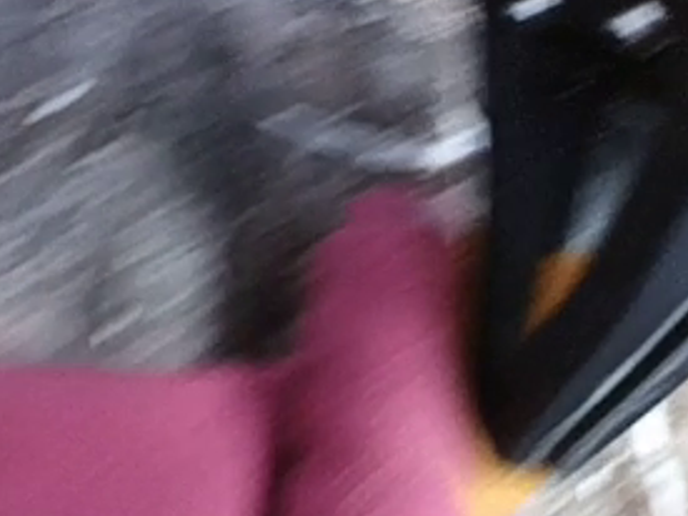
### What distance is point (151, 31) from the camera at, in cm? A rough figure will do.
13 cm

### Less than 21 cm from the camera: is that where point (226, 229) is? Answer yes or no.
yes

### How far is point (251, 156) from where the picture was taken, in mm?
139 mm

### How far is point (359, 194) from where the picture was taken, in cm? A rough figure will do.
15 cm

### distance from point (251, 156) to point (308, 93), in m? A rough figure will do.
0.02 m

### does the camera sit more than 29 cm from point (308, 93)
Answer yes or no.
no

